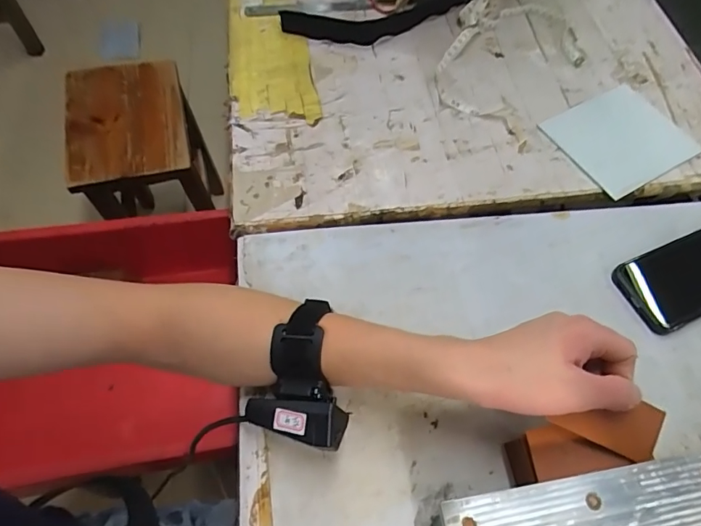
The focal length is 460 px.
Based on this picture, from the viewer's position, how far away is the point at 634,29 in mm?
604

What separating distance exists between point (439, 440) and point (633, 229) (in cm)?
29.6

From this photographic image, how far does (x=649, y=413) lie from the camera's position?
0.975 ft

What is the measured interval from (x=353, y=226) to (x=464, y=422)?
8.35 inches

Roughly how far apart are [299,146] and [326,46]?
158 mm

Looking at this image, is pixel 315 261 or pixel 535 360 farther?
pixel 315 261

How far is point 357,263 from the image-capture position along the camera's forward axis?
43.0 cm

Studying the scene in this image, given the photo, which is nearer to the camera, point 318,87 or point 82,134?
point 318,87

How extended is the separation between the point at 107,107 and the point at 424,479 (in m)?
0.990

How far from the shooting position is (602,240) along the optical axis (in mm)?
439

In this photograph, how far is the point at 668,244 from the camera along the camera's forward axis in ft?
1.442

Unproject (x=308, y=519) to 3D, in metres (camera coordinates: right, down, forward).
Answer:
(-0.030, 0.183, 0.319)

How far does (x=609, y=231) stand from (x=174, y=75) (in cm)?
88.6

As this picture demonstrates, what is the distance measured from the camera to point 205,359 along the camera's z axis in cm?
33.1

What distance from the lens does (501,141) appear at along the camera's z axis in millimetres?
511

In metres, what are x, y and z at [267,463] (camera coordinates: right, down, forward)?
(-0.062, 0.151, 0.342)

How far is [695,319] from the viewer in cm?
40.1

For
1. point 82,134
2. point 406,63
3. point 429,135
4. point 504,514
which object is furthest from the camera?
point 82,134

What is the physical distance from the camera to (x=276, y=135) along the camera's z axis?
0.516 meters

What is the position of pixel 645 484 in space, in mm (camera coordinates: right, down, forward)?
(183, 137, 264)

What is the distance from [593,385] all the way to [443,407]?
12.3cm

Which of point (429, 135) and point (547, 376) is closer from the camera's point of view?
point (547, 376)

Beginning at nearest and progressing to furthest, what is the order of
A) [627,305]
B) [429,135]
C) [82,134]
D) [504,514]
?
[504,514], [627,305], [429,135], [82,134]
